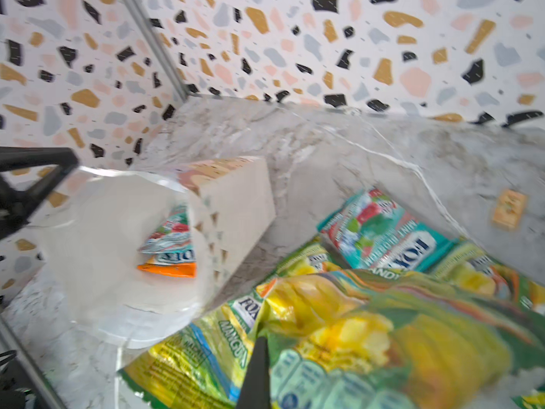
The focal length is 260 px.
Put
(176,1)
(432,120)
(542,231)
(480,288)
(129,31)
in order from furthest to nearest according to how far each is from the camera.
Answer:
(129,31) > (176,1) > (432,120) > (542,231) > (480,288)

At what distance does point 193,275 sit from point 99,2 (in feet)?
2.266

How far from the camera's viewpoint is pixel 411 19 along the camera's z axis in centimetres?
43.5

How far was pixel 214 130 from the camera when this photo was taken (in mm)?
701

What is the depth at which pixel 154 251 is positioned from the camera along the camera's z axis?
16.14 inches

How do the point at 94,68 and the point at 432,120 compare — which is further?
the point at 94,68

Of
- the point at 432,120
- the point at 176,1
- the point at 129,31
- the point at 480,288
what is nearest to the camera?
the point at 480,288

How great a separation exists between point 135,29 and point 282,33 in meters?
0.443

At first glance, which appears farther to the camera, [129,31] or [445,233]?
[129,31]

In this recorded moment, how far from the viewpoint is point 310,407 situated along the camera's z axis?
2.56 inches

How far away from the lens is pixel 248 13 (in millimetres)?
564

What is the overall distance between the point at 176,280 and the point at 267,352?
0.358 m

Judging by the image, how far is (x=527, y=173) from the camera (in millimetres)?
409

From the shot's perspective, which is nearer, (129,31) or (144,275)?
(144,275)

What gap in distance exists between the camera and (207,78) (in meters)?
0.786

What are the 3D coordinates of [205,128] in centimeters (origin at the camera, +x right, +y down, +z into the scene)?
(-18.7, -19.8, 71.6)

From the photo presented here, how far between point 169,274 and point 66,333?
0.278 meters

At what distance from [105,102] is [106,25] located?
177 millimetres

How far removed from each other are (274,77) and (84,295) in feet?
1.935

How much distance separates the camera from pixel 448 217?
405 mm

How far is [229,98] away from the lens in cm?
76.8

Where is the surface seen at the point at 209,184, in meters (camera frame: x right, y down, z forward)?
(-0.064, -0.019, 0.259)

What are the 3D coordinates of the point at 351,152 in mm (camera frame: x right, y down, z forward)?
(161, -99, 528)
